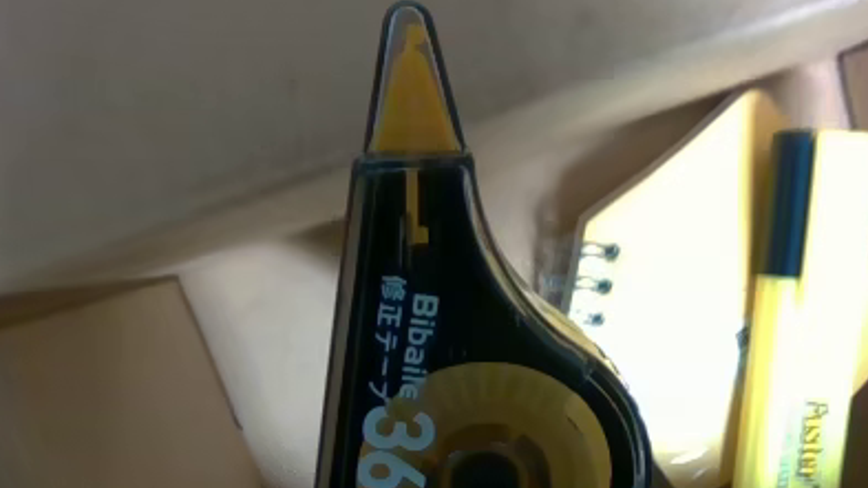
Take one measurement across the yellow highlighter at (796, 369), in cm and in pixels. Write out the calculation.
Actual span: about 2.4 cm
Endpoints: (746, 363), (851, 377)
Span in pixels = sqrt((851 - 746)^2 + (377 - 363)^2) = 106 px
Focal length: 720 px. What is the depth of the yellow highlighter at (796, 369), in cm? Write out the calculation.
Distance = focal length * actual span / span in pixels = 720 * 2.4 / 106 = 16.3 cm
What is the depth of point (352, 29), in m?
0.085
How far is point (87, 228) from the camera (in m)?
0.083
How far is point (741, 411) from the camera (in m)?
0.178
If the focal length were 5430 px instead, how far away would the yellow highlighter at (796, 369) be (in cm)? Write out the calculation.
Distance = focal length * actual span / span in pixels = 5430 * 2.4 / 106 = 122.9 cm
